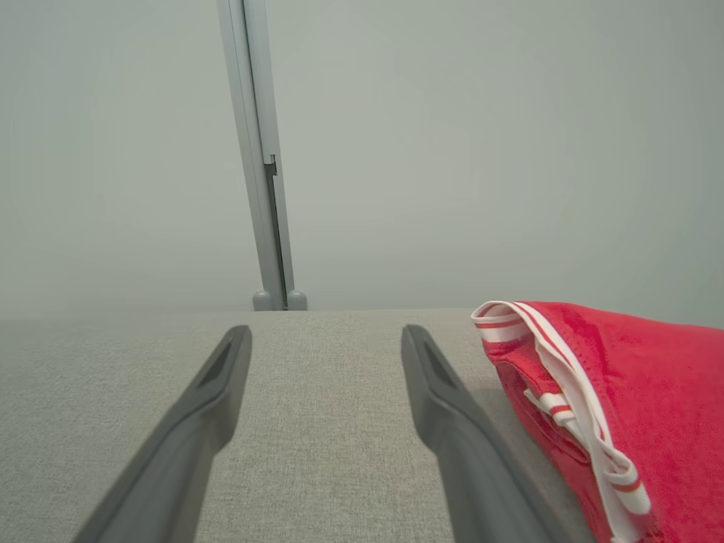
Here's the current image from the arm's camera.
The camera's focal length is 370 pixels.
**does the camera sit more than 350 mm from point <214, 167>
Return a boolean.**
True

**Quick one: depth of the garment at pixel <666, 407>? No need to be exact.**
Approximately 20 cm

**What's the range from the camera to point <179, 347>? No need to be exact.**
Approximately 35 cm

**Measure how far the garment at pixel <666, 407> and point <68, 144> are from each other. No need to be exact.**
Approximately 87 cm

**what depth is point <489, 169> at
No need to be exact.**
Approximately 67 cm

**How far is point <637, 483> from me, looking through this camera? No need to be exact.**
Approximately 16 cm

